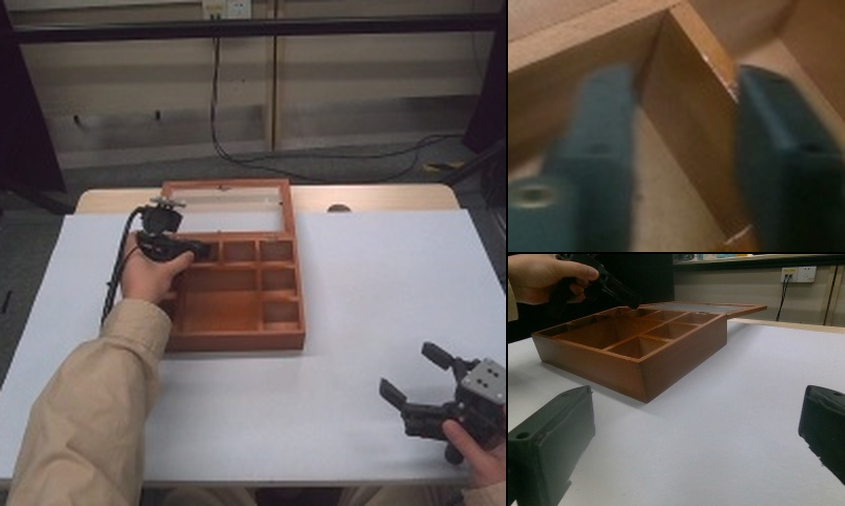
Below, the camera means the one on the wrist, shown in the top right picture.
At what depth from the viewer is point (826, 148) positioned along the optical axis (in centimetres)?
8.1

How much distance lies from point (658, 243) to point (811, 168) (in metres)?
0.094

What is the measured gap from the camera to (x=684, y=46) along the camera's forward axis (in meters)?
0.140

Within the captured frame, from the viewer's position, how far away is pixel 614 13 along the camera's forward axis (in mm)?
134

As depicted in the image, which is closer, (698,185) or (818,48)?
(698,185)

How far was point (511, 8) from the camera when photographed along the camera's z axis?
129 millimetres

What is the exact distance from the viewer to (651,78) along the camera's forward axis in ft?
0.537

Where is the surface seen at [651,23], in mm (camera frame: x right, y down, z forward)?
(-7, -27, 141)

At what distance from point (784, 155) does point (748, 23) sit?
11.3cm

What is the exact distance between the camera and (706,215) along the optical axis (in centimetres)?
17.2

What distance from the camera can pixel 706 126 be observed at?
15.0cm

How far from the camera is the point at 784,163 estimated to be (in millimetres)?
80

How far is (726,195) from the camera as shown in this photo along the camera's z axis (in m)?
0.160

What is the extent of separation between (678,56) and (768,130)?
6.3 centimetres

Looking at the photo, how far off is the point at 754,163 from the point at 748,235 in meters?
0.024

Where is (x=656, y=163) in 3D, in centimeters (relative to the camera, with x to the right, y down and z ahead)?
(-0.7, 1.2, 17.4)

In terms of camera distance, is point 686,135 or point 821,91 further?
point 821,91

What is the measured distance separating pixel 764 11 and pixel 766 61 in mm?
25

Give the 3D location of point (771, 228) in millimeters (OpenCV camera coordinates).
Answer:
(14, 15, 85)

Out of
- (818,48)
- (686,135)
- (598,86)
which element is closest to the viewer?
(598,86)

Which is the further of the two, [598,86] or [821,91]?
[821,91]

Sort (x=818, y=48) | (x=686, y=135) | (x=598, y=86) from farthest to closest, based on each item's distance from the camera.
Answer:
(x=818, y=48), (x=686, y=135), (x=598, y=86)

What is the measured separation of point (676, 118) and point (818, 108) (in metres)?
0.062
